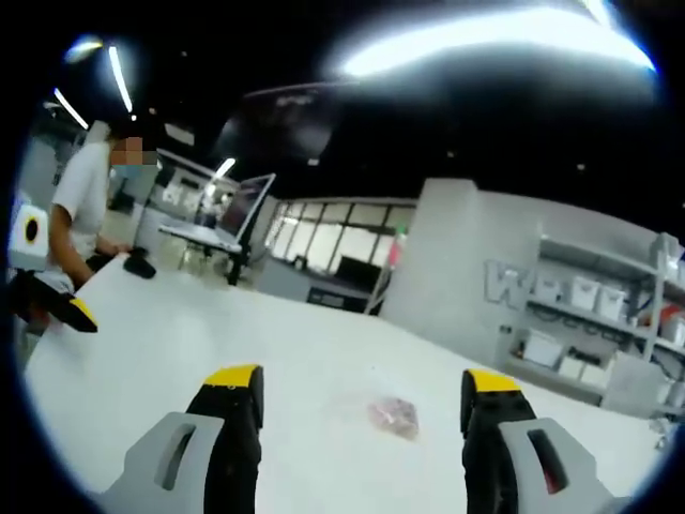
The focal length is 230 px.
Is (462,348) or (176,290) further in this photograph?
(462,348)

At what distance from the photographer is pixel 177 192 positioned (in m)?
4.210

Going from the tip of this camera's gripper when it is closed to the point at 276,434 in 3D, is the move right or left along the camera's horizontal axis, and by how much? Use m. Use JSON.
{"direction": "left", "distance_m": 0.094}

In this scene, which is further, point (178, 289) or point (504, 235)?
point (504, 235)

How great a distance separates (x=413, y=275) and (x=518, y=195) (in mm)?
1777

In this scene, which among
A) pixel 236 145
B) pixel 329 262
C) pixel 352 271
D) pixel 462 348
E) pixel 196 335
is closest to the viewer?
pixel 196 335

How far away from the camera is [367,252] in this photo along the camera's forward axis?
164.84 inches

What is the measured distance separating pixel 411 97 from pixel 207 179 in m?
5.422

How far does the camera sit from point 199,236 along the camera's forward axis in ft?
1.768

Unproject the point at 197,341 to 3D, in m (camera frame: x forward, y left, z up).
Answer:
(0.275, 0.247, -0.115)

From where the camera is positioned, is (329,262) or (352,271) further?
(329,262)

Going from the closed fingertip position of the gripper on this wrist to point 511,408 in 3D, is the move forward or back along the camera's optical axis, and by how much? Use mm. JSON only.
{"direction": "back", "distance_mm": 67}

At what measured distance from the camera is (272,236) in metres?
5.863

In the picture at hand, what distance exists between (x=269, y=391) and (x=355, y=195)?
15.138ft

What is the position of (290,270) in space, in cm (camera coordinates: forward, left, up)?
(247.1, 74.1, -4.0)

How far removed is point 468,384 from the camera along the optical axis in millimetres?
96

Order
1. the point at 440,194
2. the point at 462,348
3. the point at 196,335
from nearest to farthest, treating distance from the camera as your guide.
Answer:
1. the point at 196,335
2. the point at 462,348
3. the point at 440,194

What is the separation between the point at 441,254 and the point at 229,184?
18.149 feet

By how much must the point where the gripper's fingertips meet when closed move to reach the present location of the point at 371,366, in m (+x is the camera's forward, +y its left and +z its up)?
(0.350, -0.023, -0.171)

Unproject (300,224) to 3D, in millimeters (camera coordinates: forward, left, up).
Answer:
(5633, 1450, 1090)

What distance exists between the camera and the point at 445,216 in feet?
9.062

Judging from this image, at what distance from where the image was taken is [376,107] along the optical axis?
226.8 cm

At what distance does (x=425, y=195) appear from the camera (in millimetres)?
2973

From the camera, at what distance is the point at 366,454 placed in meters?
0.188

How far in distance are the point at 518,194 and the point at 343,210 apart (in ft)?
11.618

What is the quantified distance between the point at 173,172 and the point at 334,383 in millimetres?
4008

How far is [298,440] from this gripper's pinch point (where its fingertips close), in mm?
155
